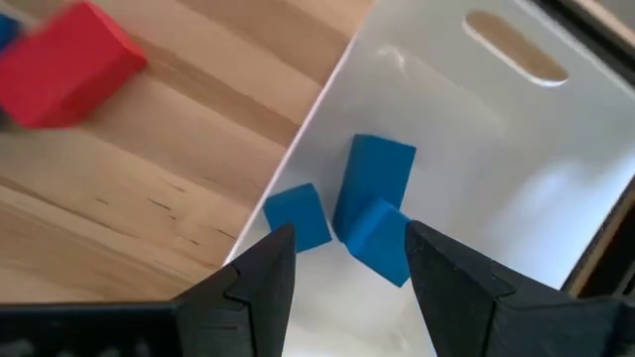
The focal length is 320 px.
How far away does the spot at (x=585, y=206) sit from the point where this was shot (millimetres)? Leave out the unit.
161

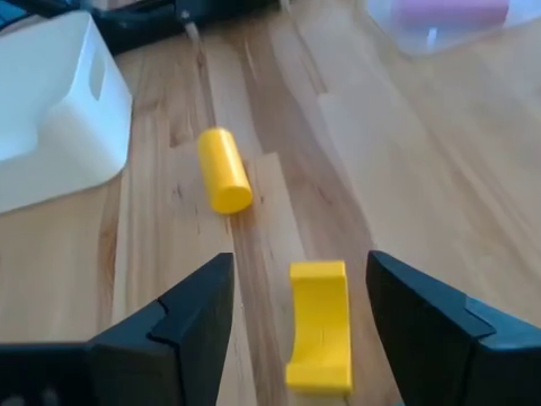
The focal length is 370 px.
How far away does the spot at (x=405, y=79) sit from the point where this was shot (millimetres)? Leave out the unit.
301

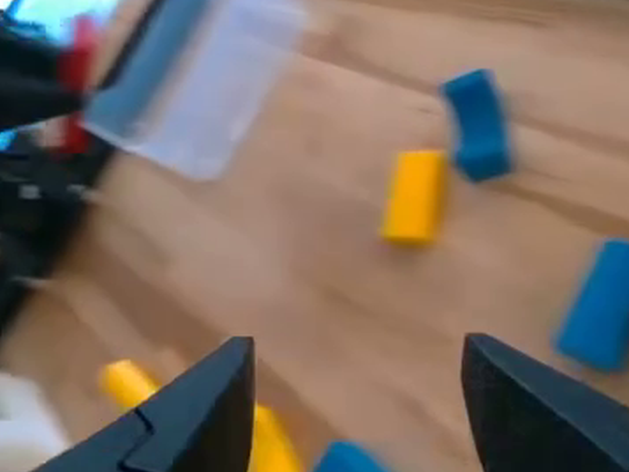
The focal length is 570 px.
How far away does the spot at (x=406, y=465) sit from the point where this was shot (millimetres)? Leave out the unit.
328

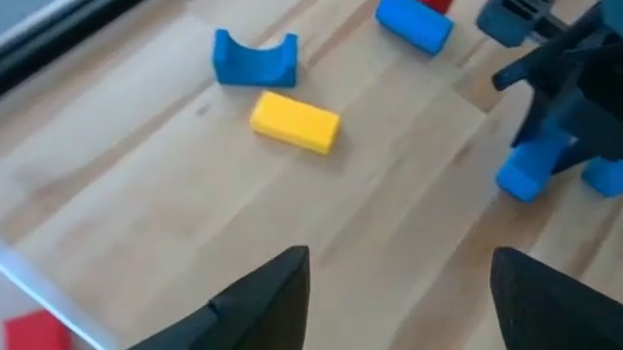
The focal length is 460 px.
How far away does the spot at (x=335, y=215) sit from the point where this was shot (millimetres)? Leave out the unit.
332

